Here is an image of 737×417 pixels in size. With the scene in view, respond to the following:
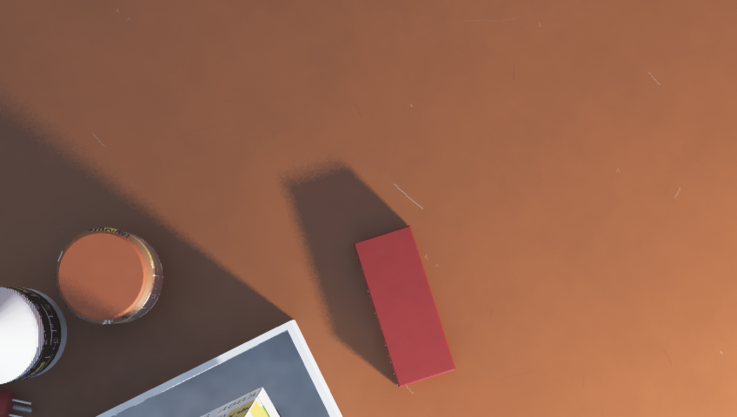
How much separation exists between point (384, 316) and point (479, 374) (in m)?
0.099

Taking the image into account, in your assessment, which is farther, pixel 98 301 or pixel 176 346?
pixel 176 346

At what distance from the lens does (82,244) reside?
1953mm

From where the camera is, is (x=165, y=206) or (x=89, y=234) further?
(x=165, y=206)

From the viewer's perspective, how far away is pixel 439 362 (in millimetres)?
2055

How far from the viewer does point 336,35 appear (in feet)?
6.881

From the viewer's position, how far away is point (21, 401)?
6.749ft

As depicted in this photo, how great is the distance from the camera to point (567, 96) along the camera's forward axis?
6.875ft

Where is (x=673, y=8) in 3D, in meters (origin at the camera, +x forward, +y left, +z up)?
(2.098, -0.257, 0.169)

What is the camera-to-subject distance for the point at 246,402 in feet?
6.323

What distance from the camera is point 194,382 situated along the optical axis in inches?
81.98

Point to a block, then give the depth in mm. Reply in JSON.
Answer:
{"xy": [404, 306], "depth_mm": 2057}

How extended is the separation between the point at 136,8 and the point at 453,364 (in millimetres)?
401

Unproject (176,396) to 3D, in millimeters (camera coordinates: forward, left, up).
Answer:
(2082, 160, -158)

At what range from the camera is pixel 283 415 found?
2.081 metres

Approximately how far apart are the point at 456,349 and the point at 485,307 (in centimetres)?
4.3

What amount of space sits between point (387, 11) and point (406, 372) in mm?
305
